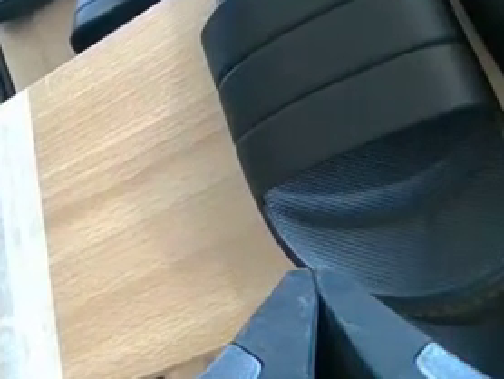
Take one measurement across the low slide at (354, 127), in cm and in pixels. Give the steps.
Physical span ≈ 9.3 cm
Endpoints: (247, 178), (480, 69)
Apparent span = √((480 - 247)² + (178 - 69)²) = 257 px
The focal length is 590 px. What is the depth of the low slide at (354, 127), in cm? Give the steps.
Depth = focal length · physical span / apparent span = 590 · 9.3 / 257 = 21.4 cm
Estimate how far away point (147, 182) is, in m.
0.300
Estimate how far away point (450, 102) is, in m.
0.193
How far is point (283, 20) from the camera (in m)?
0.212
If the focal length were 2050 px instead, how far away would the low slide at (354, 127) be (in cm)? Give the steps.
Depth = focal length · physical span / apparent span = 2050 · 9.3 / 257 = 74.2 cm
